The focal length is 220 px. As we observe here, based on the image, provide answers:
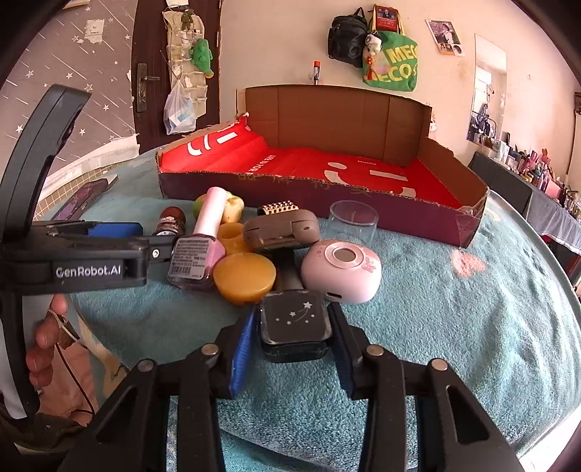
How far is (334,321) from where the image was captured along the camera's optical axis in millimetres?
100

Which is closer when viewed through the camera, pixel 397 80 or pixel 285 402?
pixel 285 402

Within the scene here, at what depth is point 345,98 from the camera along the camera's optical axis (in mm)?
326

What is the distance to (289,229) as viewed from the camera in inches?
5.34

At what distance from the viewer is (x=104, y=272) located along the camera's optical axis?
0.078m

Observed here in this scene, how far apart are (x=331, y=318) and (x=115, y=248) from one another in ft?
0.371

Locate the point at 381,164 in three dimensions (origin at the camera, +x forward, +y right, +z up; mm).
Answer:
(370, 170, 164)

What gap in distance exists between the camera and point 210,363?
0.228 ft

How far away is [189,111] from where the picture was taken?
0.905 meters

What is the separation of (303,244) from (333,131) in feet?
1.095

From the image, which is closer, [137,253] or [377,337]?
[137,253]

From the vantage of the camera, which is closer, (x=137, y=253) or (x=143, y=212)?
(x=137, y=253)

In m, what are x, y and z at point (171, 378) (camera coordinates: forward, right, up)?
(0.064, -0.045, -0.047)

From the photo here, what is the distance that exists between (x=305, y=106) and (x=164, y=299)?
0.399 meters

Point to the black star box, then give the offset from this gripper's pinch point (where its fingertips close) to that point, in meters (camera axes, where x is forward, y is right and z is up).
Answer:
(293, 323), offset (-0.029, 0.000, 0.003)

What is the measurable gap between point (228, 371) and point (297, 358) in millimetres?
39

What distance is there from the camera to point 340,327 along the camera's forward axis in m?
0.093

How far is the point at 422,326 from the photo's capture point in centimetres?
11.7
